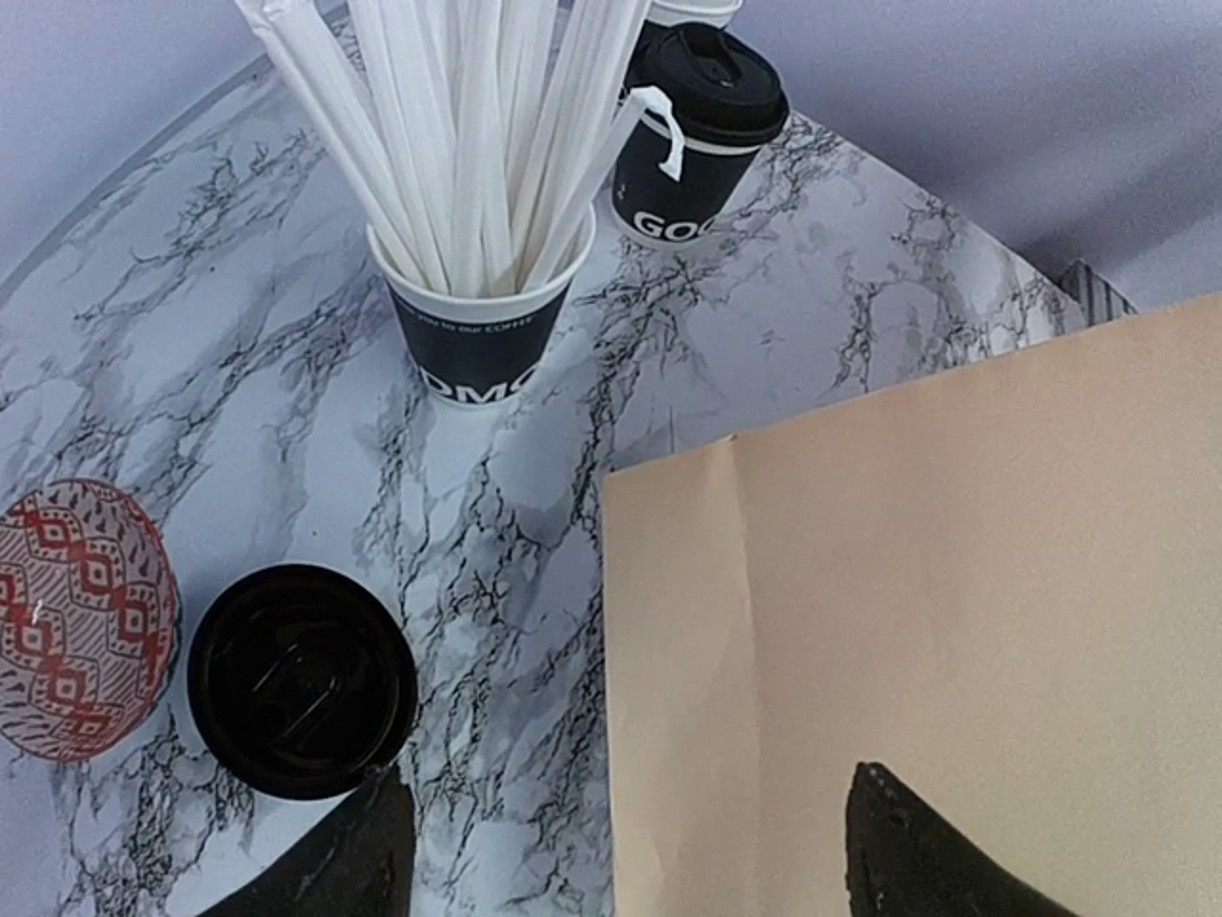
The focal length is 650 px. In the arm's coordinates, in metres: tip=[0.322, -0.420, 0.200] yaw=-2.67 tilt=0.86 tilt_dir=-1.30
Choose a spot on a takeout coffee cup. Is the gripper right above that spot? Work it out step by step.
Takeout coffee cup: pixel (732, 106)
Where the gripper would land: (533, 759)
Error right in the image ≈ 0.069 m
Error up in the image ≈ 0.283 m
Image right, in the arm's axes = (cos(yaw), sin(yaw)) = (cos(-2.67), sin(-2.67)) = (-0.891, -0.454)
Image up, in the arm's axes = (-sin(yaw), cos(yaw)) = (0.454, -0.891)
Move = error right × image right + error up × image up = 0.069 × (-0.891, -0.454) + 0.283 × (0.454, -0.891) = (0.067, -0.283) m
New position = tip + move = (0.322, -0.420) + (0.067, -0.283) = (0.389, -0.703) m
Length of the move = √(0.067² + (-0.283)²) = 0.291 m
Lined up (within 0.02 m)? 0.291 ≥ 0.02, so no
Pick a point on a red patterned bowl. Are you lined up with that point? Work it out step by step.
Red patterned bowl: pixel (86, 581)
Where the gripper would land: (533, 759)
Error right in the image ≈ -0.220 m
Error up in the image ≈ 0.056 m
Image right, in the arm's axes = (cos(yaw), sin(yaw)) = (cos(-2.67), sin(-2.67)) = (-0.891, -0.454)
Image up, in the arm's axes = (-sin(yaw), cos(yaw)) = (0.454, -0.891)
Move = error right × image right + error up × image up = -0.220 × (-0.891, -0.454) + 0.056 × (0.454, -0.891) = (0.221, 0.050) m
New position = tip + move = (0.322, -0.420) + (0.221, 0.050) = (0.543, -0.370) m
Length of the move = √(0.221² + 0.050²) = 0.227 m
Lined up (within 0.02 m)? 0.227 ≥ 0.02, so no
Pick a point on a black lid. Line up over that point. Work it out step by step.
Black lid: pixel (302, 669)
Where the gripper would land: (533, 759)
Error right in the image ≈ -0.096 m
Error up in the image ≈ 0.030 m
Image right, in the arm's axes = (cos(yaw), sin(yaw)) = (cos(-2.67), sin(-2.67)) = (-0.891, -0.454)
Image up, in the arm's axes = (-sin(yaw), cos(yaw)) = (0.454, -0.891)
Move = error right × image right + error up × image up = -0.096 × (-0.891, -0.454) + 0.030 × (0.454, -0.891) = (0.099, 0.017) m
New position = tip + move = (0.322, -0.420) + (0.099, 0.017) = (0.421, -0.403) m
Length of the move = √(0.099² + 0.017²) = 0.100 m
Already lined up (within 0.02 m)? 0.100 ≥ 0.02, so no
